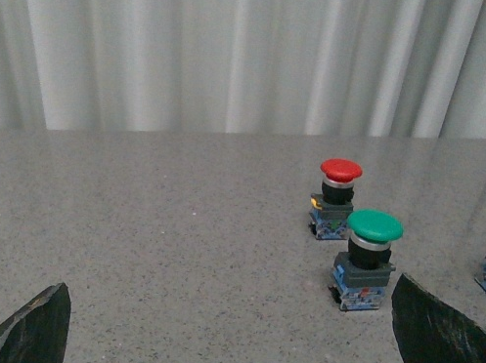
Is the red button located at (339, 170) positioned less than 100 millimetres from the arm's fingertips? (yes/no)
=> No.
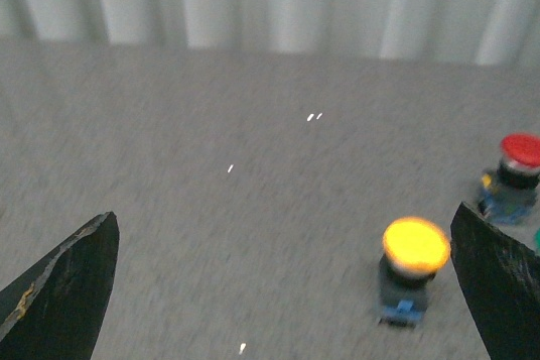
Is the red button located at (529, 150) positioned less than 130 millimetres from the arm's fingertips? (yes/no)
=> No.
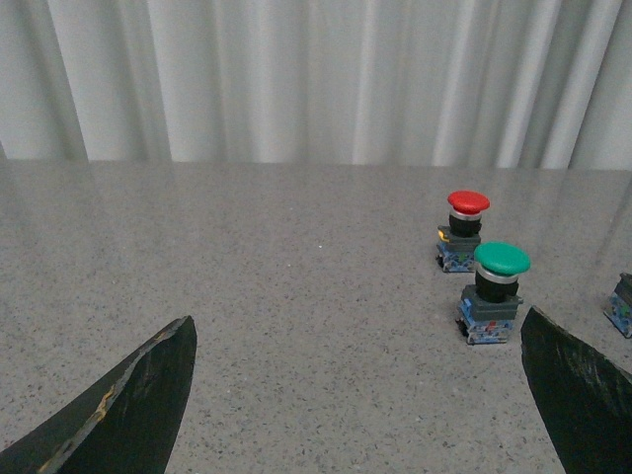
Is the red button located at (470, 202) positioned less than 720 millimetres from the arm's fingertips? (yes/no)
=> Yes.
